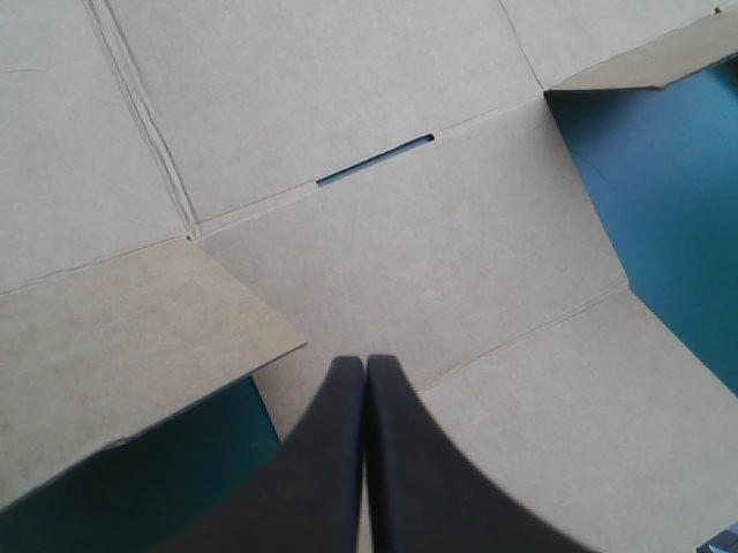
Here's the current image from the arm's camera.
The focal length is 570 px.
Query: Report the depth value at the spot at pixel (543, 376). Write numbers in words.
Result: twenty-five centimetres
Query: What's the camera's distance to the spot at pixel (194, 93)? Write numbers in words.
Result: twenty-four centimetres
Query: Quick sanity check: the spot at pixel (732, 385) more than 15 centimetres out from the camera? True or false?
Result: true
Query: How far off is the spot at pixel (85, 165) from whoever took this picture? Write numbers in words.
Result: twenty-three centimetres
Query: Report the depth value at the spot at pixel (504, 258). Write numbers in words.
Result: twenty-six centimetres
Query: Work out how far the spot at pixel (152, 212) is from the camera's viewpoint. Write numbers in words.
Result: twenty-three centimetres
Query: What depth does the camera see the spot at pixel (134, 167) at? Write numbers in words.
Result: twenty-three centimetres
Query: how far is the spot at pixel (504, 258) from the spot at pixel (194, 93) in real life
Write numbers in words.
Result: fifteen centimetres
